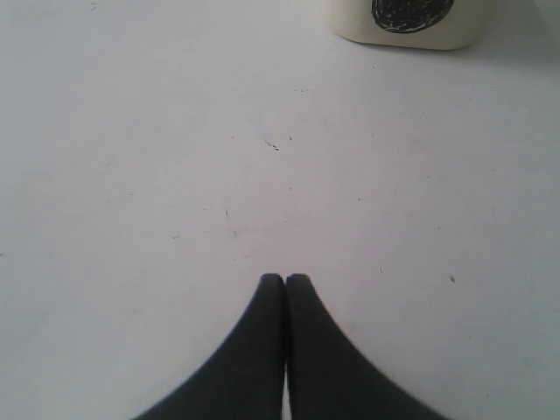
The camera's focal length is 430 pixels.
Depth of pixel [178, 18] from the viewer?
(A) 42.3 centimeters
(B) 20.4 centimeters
(A)
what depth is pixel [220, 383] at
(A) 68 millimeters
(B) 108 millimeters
(A)
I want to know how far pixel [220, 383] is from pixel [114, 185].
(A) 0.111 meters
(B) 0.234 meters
(B)
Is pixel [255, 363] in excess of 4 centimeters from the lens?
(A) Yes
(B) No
(A)
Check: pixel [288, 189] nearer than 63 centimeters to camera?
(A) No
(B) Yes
(B)
